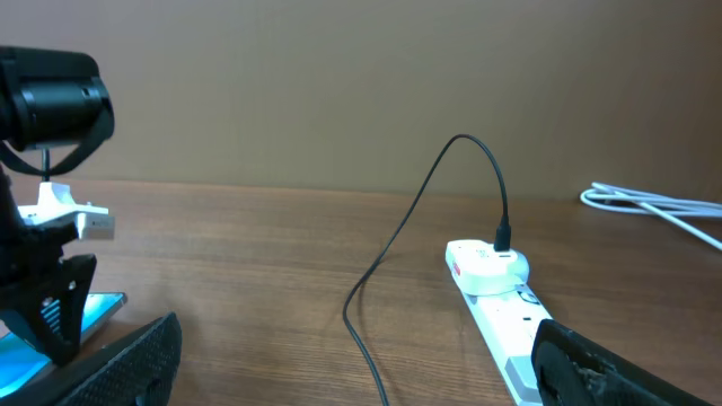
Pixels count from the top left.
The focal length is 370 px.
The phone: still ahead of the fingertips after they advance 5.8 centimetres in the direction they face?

Yes.

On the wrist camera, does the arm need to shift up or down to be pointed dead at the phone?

Down.

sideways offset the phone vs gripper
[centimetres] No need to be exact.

Left: 25 centimetres.

